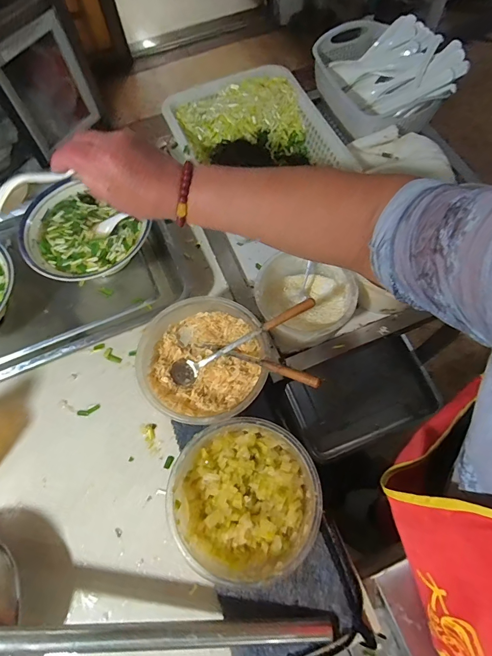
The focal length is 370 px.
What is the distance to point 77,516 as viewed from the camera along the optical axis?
474 millimetres

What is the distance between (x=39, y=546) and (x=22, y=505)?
2.26 inches

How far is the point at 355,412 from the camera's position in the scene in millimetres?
943

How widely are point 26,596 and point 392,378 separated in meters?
0.87

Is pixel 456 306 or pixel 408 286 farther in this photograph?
pixel 408 286

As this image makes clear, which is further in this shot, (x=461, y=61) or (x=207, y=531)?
(x=461, y=61)

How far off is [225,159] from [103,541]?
24.14 inches

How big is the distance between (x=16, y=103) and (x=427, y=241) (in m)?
2.01

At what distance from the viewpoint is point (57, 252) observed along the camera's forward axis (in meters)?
0.56

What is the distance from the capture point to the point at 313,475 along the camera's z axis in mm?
396

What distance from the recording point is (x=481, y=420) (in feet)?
0.80

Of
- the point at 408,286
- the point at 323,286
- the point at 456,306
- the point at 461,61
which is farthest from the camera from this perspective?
the point at 461,61

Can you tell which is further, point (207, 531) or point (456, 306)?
point (207, 531)

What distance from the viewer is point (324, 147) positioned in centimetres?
63.9

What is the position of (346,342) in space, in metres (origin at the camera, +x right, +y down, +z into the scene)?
(0.150, 0.022, 0.555)

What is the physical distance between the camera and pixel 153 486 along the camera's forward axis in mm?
484

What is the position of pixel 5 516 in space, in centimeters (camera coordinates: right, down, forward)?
(-30.7, 24.0, 47.4)

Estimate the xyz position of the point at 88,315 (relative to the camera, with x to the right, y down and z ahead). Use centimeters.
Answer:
(-26.0, -2.2, 61.5)

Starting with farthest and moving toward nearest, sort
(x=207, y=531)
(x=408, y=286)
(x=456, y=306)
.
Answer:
(x=207, y=531), (x=408, y=286), (x=456, y=306)

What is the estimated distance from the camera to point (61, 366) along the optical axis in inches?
21.84

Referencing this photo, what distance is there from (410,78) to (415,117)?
122 mm

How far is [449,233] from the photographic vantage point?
0.27 m

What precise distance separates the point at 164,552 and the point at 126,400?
7.93 inches
